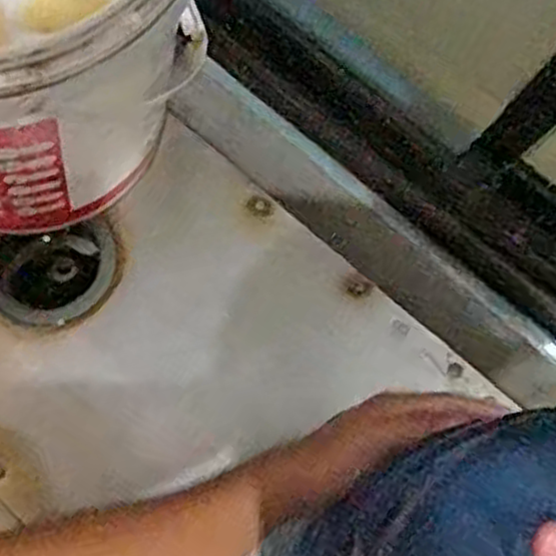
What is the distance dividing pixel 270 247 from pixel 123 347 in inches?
6.54

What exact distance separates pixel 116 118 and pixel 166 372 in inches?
9.54

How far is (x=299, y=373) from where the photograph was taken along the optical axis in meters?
0.73

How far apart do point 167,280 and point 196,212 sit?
2.89 inches

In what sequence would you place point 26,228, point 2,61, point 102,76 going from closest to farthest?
1. point 2,61
2. point 102,76
3. point 26,228

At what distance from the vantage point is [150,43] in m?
0.50

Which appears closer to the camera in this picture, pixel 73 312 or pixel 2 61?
pixel 2 61

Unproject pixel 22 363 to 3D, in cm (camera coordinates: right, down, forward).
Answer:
(-23.0, 7.6, 67.4)

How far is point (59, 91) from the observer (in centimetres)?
45.2

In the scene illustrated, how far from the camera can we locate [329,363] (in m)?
0.73

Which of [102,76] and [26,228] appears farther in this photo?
[26,228]

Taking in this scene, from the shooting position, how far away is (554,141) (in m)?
1.01

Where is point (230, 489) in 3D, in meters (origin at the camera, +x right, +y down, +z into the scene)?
(-0.032, 0.135, 0.499)

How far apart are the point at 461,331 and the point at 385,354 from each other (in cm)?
8.7

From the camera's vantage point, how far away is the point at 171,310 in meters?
0.71

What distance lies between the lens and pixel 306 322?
2.403ft

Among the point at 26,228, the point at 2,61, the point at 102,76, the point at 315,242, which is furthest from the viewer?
the point at 315,242

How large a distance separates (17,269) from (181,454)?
0.22m

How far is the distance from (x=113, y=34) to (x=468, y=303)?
45.6 cm

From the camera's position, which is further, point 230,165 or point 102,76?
point 230,165

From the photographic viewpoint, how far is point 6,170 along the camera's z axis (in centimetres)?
55.4

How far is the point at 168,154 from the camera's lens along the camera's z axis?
74.4 cm

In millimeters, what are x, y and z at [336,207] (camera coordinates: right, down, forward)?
(55, -70, 781)
